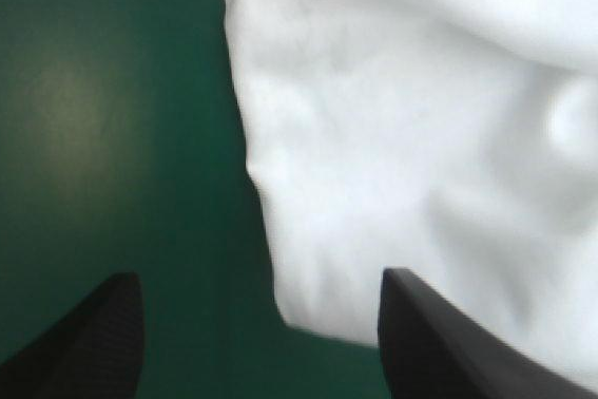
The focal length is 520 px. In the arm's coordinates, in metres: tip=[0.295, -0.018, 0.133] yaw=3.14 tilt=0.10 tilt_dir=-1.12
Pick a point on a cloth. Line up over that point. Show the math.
Cloth: at (416, 84)
Spot straight below the gripper: (267, 220)
Offset right in the image ≈ 0.047 m
Offset up in the image ≈ 0.043 m
Image right, in the arm's axes = (cos(yaw), sin(yaw)) = (cos(3.14), sin(3.14)) = (-1.000, 0.002)
Image up, in the arm's axes = (-sin(yaw), cos(yaw)) = (-0.002, -1.000)
Move = offset right × image right + offset up × image up = 0.047 × (-1.000, 0.002) + 0.043 × (-0.002, -1.000) = (-0.047, -0.043) m
Target = tip + move = (0.295, -0.018) + (-0.047, -0.043) = (0.248, -0.061) m
Distance to move = √((-0.047)² + (-0.043)²) = 0.064 m
Lined up before the move (within 0.02 m)? 0.064 ≥ 0.02, so no
